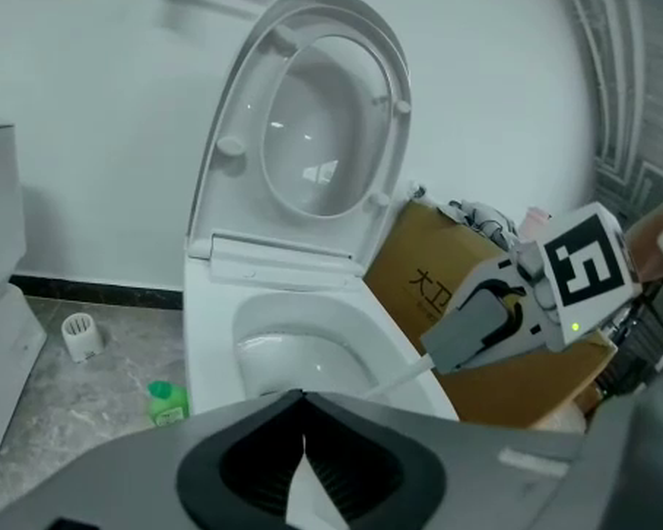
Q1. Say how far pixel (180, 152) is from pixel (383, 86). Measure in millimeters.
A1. 514 mm

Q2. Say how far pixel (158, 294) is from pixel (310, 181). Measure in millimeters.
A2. 648 mm

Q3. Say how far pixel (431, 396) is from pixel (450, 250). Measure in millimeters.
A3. 530 mm

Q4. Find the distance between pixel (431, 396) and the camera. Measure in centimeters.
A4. 29.0 cm

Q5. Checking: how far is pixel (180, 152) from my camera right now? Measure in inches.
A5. 18.3 in

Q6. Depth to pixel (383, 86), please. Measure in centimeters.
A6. 41.9 cm

